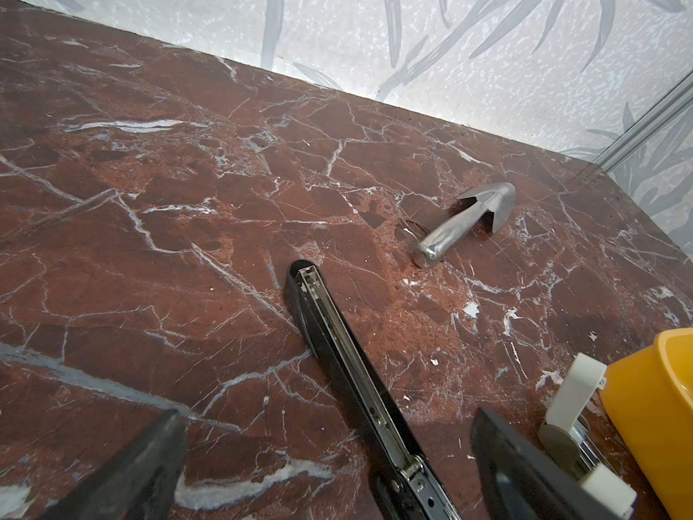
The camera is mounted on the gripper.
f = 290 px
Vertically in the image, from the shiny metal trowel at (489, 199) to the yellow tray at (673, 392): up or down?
down

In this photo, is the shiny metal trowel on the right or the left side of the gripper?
right

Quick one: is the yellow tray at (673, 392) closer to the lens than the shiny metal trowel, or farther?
closer

